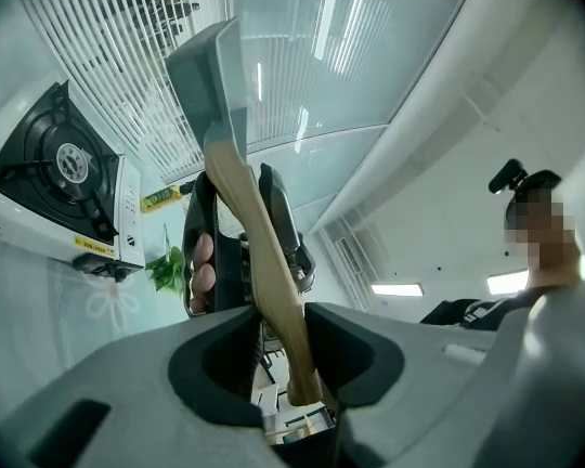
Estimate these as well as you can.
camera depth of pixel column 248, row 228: 0.10 meters.
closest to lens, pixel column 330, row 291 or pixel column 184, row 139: Pixel column 184, row 139.
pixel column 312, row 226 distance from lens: 3.12 meters.
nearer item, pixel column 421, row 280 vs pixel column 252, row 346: Pixel column 252, row 346.
